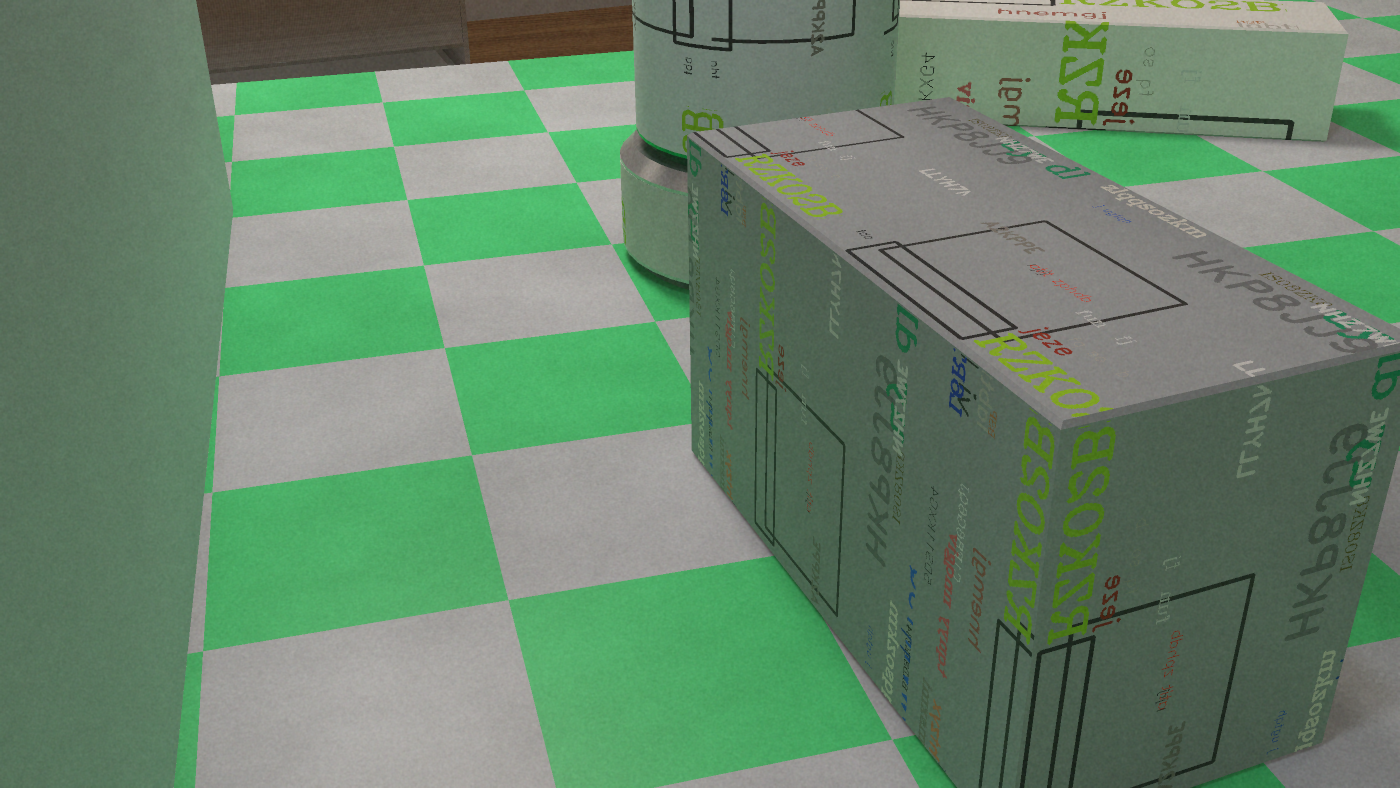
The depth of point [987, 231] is 23.9 cm.
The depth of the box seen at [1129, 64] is 51.1 cm.
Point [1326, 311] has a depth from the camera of 21.0 cm.
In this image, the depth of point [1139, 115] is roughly 51.9 cm.
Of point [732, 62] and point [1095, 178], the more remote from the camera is point [732, 62].
